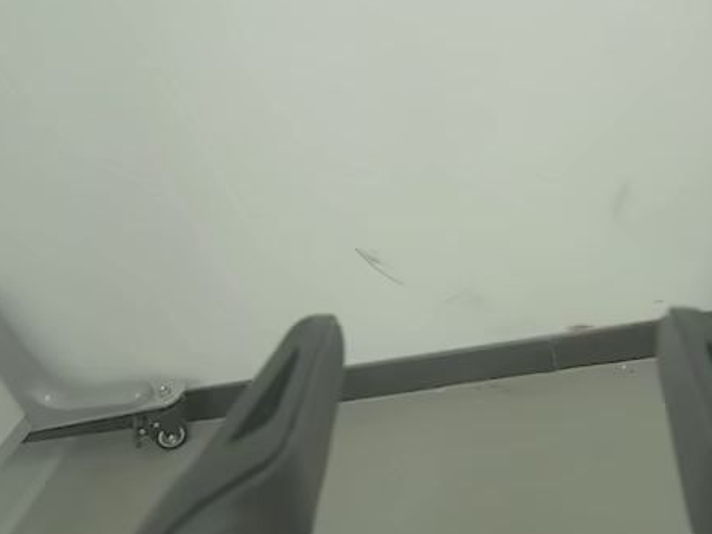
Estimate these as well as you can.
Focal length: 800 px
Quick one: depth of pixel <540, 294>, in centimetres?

~82.4 cm

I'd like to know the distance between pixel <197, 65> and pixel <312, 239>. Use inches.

~7.8 in

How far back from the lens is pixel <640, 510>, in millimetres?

~674 mm

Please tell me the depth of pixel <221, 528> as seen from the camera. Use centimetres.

~7.9 cm

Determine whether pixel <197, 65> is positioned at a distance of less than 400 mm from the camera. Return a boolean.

false

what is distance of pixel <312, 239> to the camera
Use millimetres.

~862 mm

